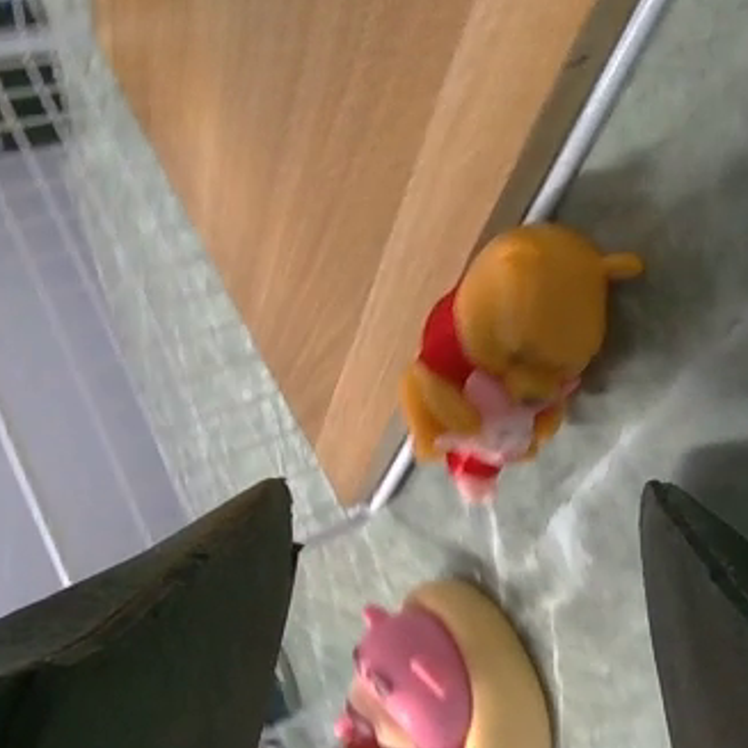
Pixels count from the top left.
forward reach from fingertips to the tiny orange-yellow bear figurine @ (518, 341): 0.013 m
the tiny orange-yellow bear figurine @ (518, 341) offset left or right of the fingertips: 0.008 m to the right
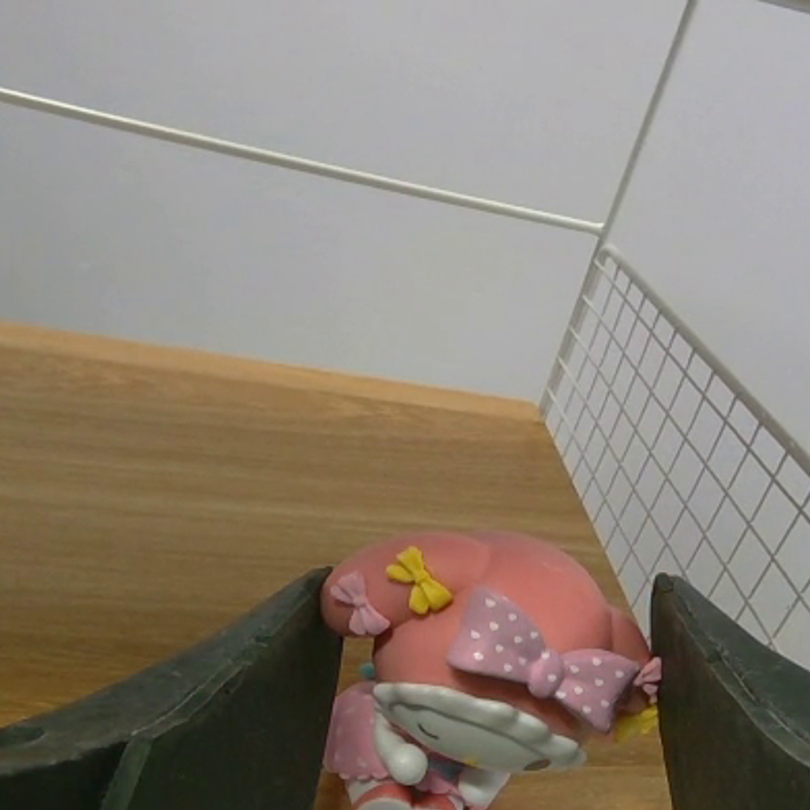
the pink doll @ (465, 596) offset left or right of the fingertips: 0.003 m to the left
